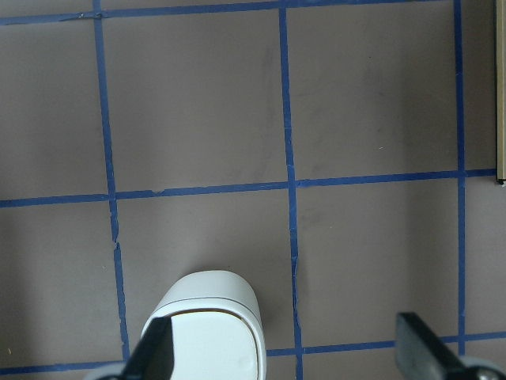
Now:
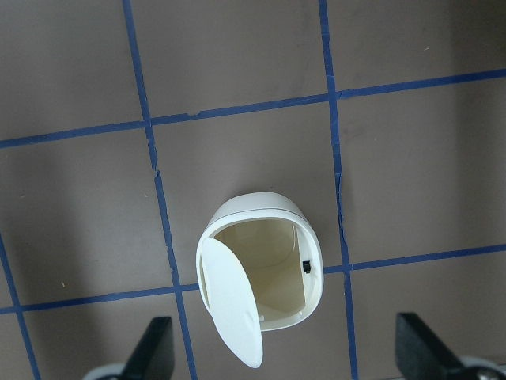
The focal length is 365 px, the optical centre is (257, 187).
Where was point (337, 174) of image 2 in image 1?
[293, 258]
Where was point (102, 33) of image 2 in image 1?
[76, 111]
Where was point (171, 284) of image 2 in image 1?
[120, 358]
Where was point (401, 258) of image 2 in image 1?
[353, 344]
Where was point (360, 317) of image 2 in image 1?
out of view
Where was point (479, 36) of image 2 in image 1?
[430, 139]
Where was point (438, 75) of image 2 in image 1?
[391, 172]
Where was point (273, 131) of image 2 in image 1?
[234, 213]
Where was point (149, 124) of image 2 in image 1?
[114, 198]
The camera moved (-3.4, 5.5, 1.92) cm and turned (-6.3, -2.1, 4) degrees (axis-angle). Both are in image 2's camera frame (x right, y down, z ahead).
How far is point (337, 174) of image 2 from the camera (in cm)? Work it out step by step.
Match in image 1: (293, 258)
Lens distortion: small
Corrected for the turn = (293, 258) rotated by (6.3, 2.1, -4) degrees = (309, 214)
Disparity in y = 214 - 174 = 40 px
Pixels from centre = 214 - 187 = 27 px
Depth = (focal length × move down - pixels from centre × move ahead) / disparity = (365 × 5.5 - 27 × 1.92) / 40 = (2007.5 - 51.84) / 40 = 1955.66 / 40 = 48.9 cm
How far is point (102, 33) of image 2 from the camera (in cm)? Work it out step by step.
Match in image 1: (76, 111)
Lens distortion: small
Corrected for the turn = (76, 111) rotated by (6.3, 2.1, -4) degrees = (81, 82)
Disparity in y = 82 - 33 = 49 px
Pixels from centre = 82 - 187 = -105 px
Depth = (focal length × move down - pixels from centre × move ahead) / disparity = (365 × 5.5 - (-105) × 1.92) / 49 = (2007.5 - (-201.6)) / 49 = 2209.1 / 49 = 45.1 cm
